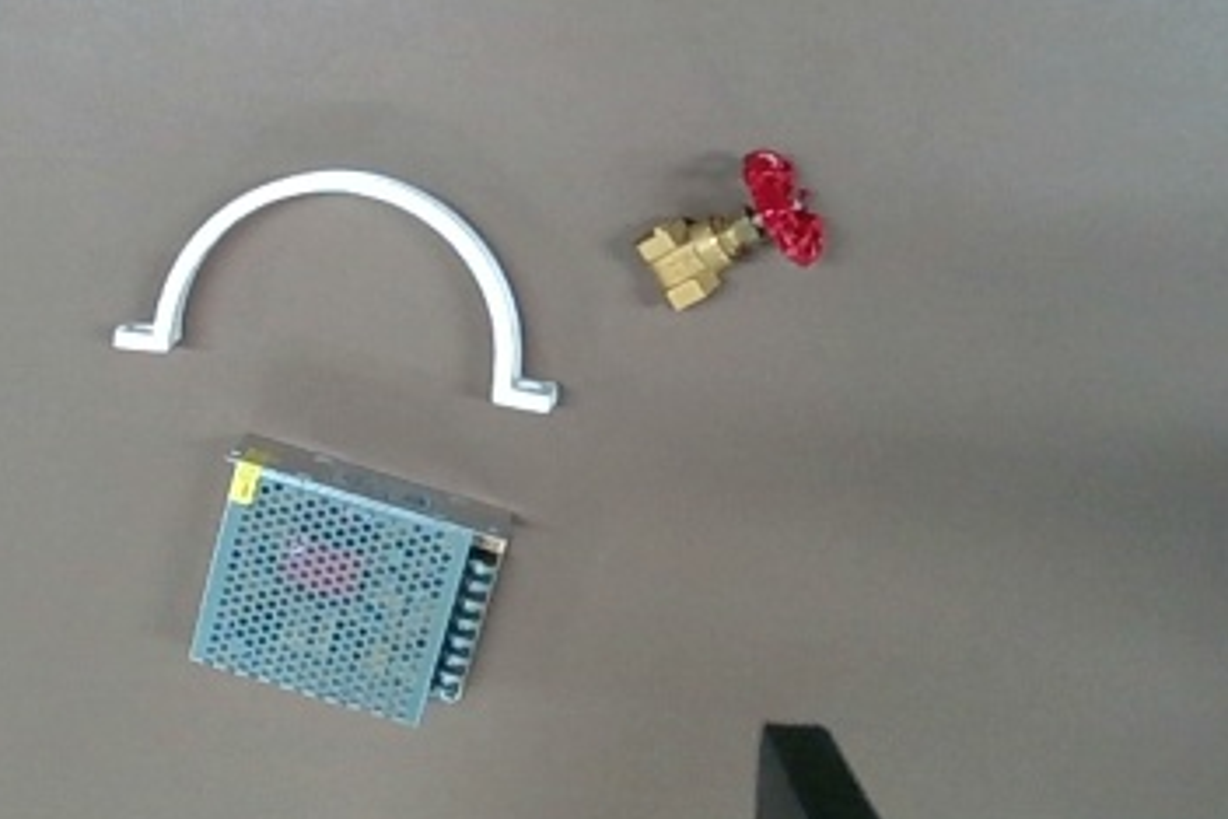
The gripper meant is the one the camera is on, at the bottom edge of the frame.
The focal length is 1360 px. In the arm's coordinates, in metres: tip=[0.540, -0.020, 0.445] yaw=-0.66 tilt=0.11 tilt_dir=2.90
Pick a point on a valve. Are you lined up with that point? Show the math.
Valve: pixel (690, 253)
Where the gripper would land: (517, 295)
Error right in the picture: about 0.073 m
Error up in the picture: about 0.019 m
Picture right, in the arm's axes = (cos(yaw), sin(yaw)) = (cos(-0.66), sin(-0.66)) = (0.790, -0.613)
Picture up, in the arm's axes = (-sin(yaw), cos(yaw)) = (0.613, 0.790)
Move = error right * picture right + error up * picture up = 0.073 * (0.790, -0.613) + 0.019 * (0.613, 0.790) = (0.069, -0.030) m
New position = tip + move = (0.540, -0.020) + (0.069, -0.030) = (0.609, -0.050) m
Length of the move = sqrt(0.069^2 + (-0.030)^2) = 0.075 m
Lined up (within 0.02 m)? 0.075 >= 0.02, so no
